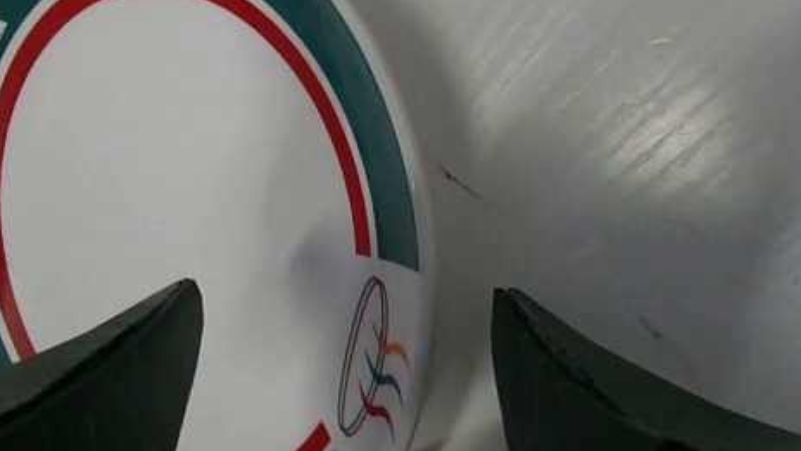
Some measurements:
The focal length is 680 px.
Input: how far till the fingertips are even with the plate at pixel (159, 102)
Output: About 2.6 in
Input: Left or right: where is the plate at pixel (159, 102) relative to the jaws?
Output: Left
